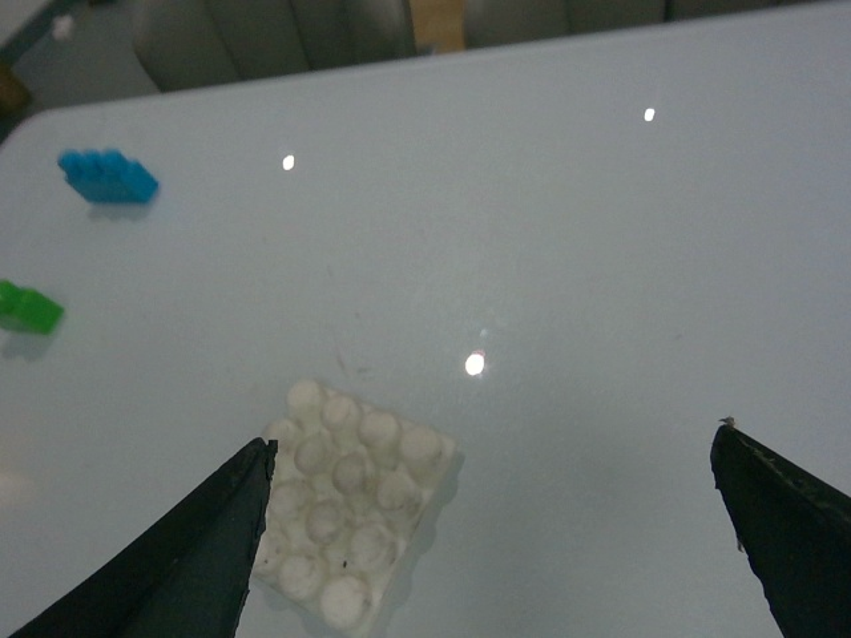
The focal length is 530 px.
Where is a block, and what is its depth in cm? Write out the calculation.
Pixel: (108, 178)
Endpoints: (65, 176), (152, 176)
Apparent span = 152 - 65 = 87 px
Real span ~ 9.4 cm
Distance = focal length * real span / apparent span = 530 * 9.4 / 87 = 57.3 cm
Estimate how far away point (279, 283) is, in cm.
49.5
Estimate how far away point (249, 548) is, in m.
0.090
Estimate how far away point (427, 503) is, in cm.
31.5
